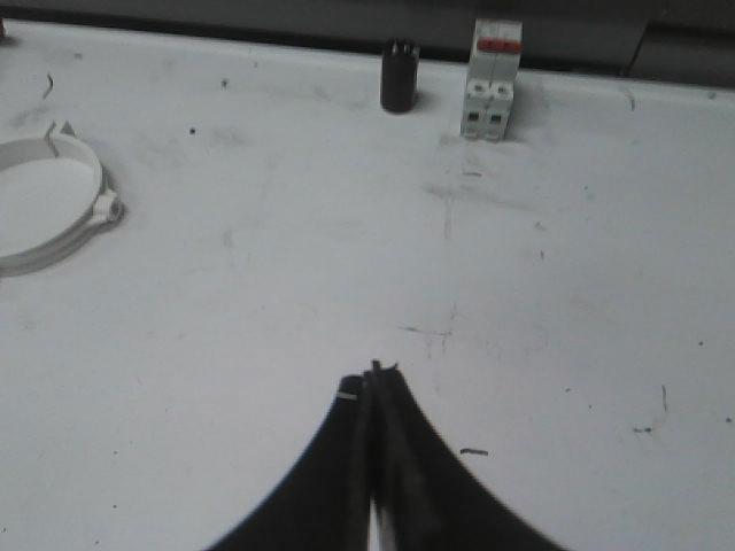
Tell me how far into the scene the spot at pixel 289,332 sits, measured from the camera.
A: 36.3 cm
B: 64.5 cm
A
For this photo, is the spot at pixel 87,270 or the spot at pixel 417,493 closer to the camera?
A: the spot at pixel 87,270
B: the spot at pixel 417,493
B
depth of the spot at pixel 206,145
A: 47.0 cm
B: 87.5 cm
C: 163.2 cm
A
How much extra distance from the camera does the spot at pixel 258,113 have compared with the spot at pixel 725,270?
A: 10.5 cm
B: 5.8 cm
A
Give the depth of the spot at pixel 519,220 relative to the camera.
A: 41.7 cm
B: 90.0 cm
A
